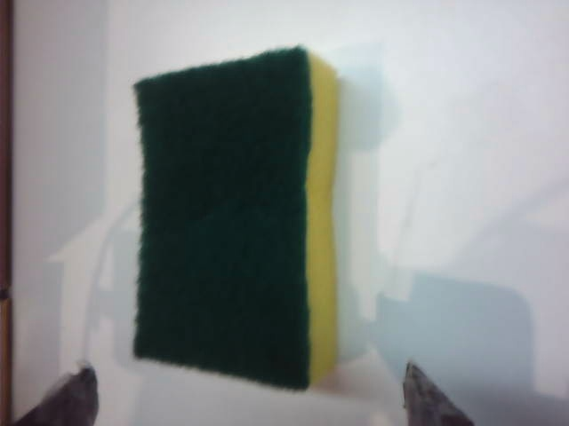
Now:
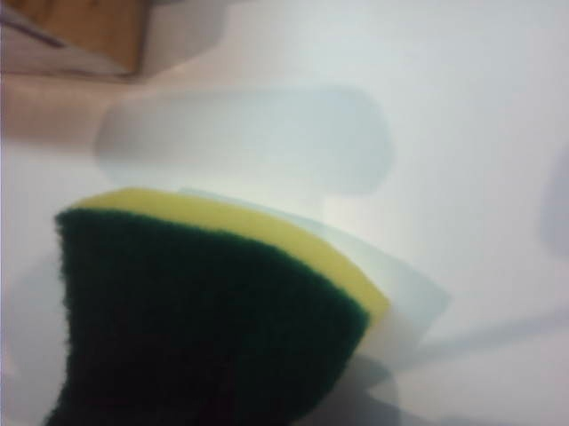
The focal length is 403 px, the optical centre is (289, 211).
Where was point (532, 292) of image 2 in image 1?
out of view
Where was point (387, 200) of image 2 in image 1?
out of view
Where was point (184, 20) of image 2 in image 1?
out of view
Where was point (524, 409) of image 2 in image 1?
out of view
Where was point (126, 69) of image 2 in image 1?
out of view
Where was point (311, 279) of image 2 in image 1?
moved
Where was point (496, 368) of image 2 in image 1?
out of view
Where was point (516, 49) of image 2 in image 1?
out of view
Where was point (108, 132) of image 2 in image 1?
out of view
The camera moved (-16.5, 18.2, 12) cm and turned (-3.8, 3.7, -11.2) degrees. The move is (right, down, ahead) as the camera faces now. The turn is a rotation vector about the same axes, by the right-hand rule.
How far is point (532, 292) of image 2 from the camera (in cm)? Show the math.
Match in image 1: out of view, so can't triangulate
Depth by eye ≈ 8.1 cm
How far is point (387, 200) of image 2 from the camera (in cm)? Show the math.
Match in image 1: out of view, so can't triangulate
Depth by eye ≈ 9.2 cm
